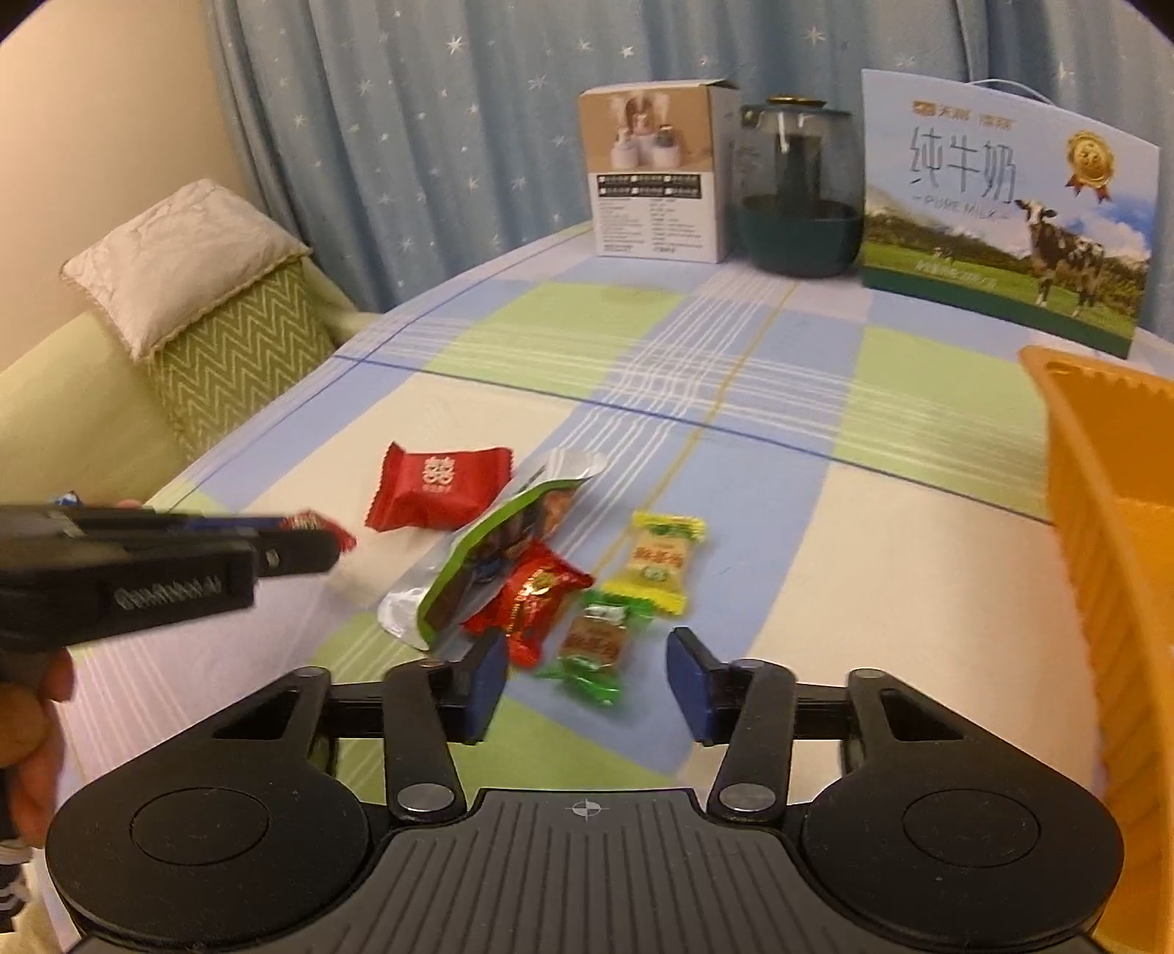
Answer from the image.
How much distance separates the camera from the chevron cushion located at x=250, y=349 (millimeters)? 898 mm
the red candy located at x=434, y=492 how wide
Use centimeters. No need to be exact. 4 cm
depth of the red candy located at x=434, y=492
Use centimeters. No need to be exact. 25 cm
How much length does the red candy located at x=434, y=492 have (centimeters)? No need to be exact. 6 cm
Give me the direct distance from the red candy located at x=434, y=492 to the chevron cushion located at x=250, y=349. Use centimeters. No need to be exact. 92 cm
